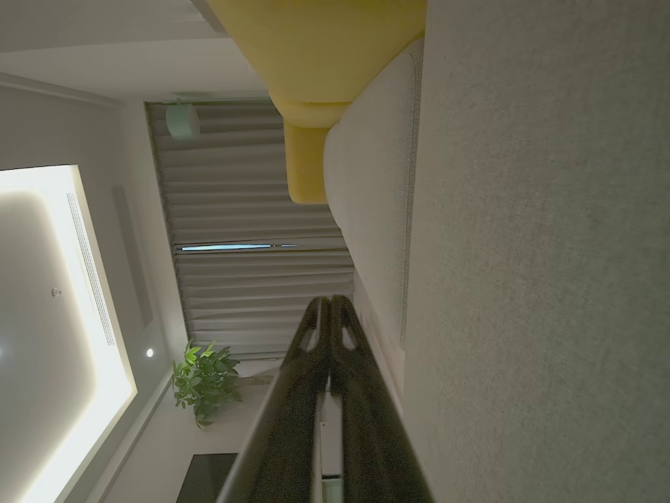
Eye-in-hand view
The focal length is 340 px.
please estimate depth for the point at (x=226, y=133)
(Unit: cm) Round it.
353
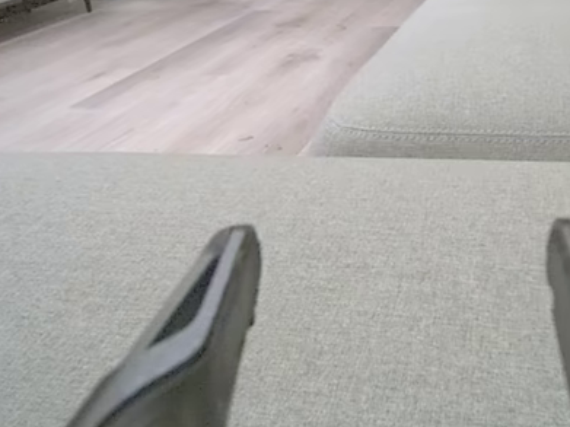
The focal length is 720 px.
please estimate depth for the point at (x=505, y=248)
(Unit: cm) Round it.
34
